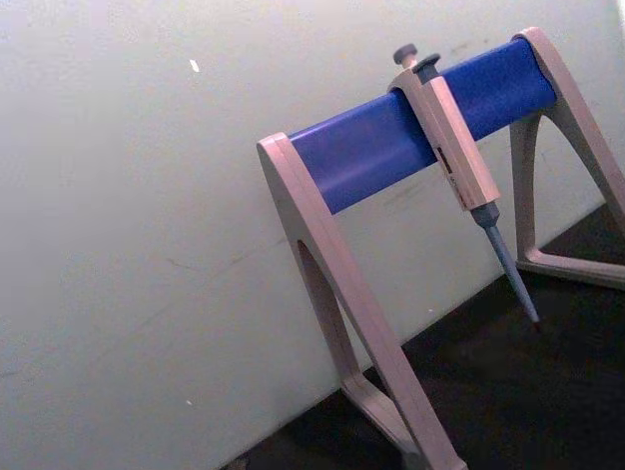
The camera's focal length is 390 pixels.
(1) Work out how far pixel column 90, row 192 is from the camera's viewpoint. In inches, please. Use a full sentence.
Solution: In this image, the depth of pixel column 90, row 192 is roughly 12.8 in.
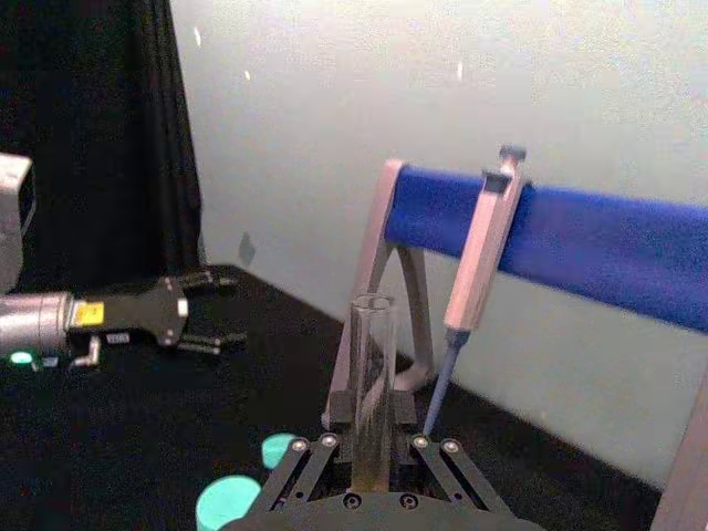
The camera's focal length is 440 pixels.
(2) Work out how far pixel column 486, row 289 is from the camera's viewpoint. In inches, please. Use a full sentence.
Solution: In this image, the depth of pixel column 486, row 289 is roughly 12.6 in.
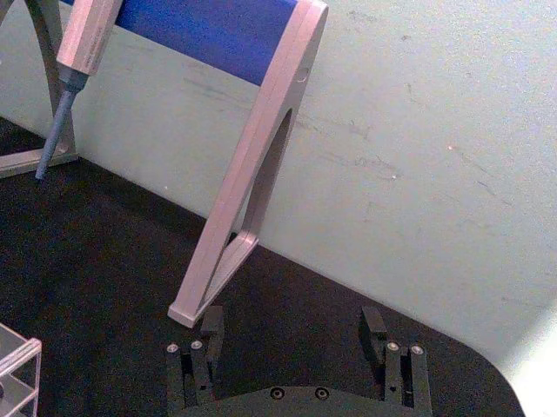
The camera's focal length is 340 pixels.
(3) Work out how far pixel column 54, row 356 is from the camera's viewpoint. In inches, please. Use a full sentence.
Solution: In this image, the depth of pixel column 54, row 356 is roughly 9.3 in.
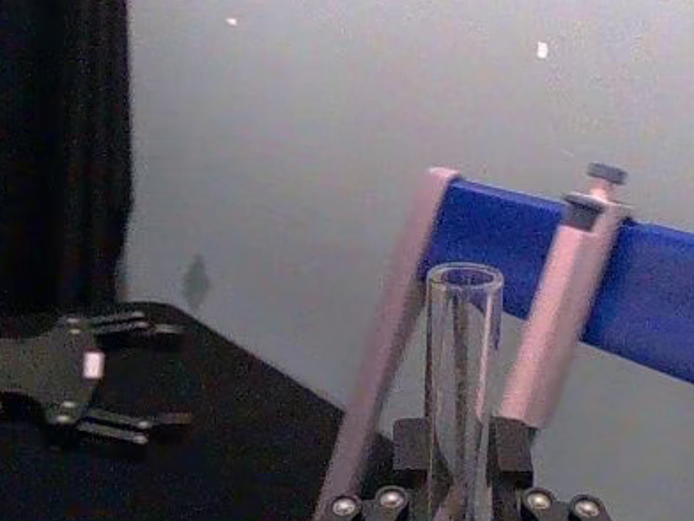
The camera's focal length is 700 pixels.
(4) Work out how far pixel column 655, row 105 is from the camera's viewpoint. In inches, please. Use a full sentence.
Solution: In this image, the depth of pixel column 655, row 105 is roughly 17.0 in.
